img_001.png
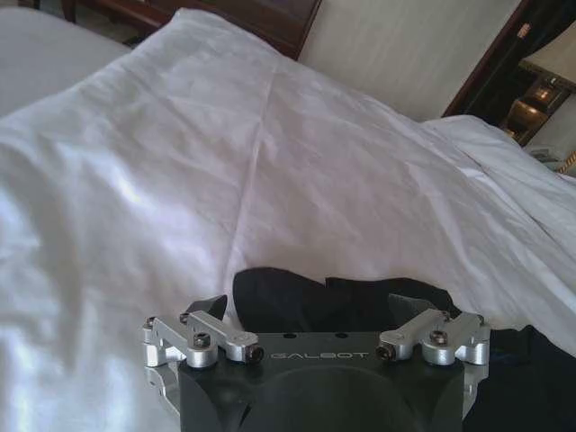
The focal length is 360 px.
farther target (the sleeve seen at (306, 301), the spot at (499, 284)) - The spot at (499, 284)
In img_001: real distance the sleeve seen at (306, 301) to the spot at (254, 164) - 26.5 centimetres
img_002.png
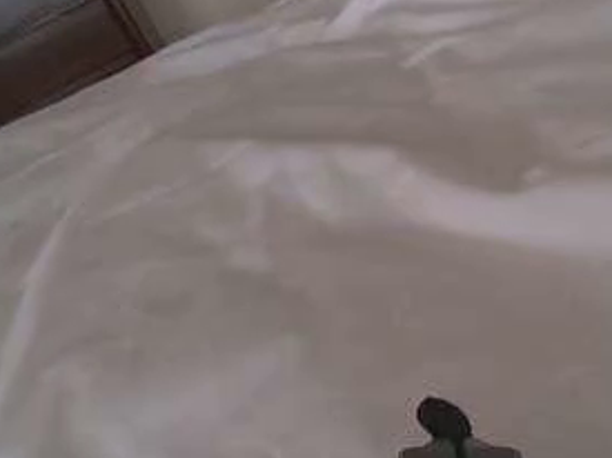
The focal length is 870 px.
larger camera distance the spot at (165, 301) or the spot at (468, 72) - The spot at (468, 72)
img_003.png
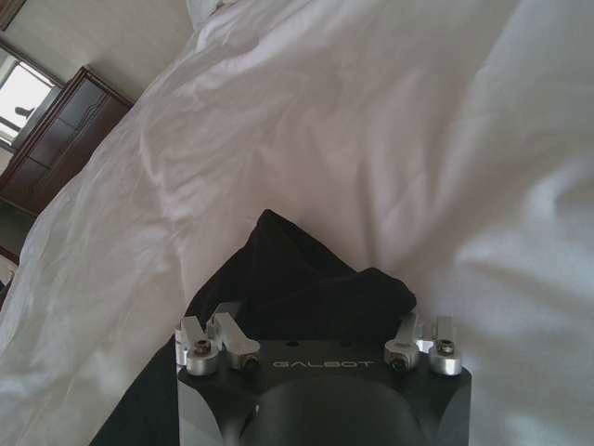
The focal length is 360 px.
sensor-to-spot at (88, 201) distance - 89.3 centimetres
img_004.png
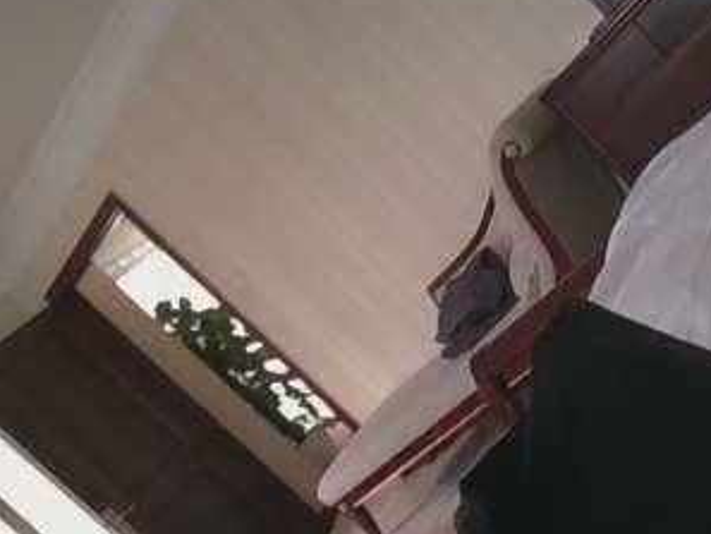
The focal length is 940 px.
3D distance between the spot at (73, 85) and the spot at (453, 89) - 179.9 centimetres
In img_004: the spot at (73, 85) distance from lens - 449.1 centimetres
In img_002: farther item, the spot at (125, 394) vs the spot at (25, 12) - The spot at (25, 12)
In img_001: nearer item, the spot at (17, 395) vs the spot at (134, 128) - The spot at (17, 395)
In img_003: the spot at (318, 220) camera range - 26.0 centimetres
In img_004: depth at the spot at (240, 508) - 507.9 centimetres
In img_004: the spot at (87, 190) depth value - 488.6 centimetres
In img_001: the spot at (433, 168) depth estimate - 91.0 centimetres
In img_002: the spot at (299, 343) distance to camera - 36.5 centimetres
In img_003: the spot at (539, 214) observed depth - 15.4 centimetres
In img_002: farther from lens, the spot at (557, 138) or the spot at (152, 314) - The spot at (152, 314)
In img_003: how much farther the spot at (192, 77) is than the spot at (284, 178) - 41.5 centimetres
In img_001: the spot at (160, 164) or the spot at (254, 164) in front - The spot at (160, 164)
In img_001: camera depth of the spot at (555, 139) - 218.0 centimetres
